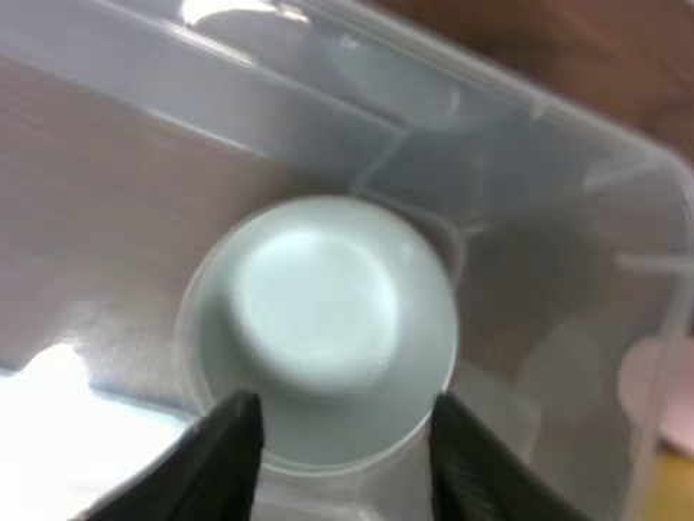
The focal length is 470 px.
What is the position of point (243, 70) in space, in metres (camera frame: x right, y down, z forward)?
(-0.053, -0.098, 0.240)

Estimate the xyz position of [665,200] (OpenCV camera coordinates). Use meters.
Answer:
(0.109, -0.021, 0.161)

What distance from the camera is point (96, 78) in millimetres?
222

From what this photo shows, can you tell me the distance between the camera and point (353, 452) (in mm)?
209

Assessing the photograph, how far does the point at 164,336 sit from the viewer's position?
0.232 metres

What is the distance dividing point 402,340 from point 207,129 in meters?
0.146

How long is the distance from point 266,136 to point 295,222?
0.157ft

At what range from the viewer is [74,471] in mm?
222

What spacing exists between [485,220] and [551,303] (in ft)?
0.227

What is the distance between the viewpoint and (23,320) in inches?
8.51

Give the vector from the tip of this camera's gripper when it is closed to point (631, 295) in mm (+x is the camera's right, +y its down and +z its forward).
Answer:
(109, -21, 83)

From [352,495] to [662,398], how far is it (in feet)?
0.601

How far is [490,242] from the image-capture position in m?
0.281

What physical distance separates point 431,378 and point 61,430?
0.585 ft

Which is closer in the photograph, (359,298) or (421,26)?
(359,298)

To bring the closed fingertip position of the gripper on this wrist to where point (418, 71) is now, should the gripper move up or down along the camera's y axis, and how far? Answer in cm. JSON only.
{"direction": "up", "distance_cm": 10.0}

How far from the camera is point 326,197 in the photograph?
0.244 meters

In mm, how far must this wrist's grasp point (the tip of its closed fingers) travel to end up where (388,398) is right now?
145

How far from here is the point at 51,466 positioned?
219 mm

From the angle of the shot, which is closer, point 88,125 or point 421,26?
point 88,125

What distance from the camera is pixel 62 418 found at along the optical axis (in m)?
0.220

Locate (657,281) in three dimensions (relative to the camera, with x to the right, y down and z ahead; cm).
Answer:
(11.0, 0.7, 16.6)

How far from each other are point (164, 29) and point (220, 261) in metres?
0.119

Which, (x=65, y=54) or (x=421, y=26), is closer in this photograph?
(x=65, y=54)

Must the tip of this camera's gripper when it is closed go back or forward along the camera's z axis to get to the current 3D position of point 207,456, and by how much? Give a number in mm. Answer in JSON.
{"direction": "back", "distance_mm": 27}
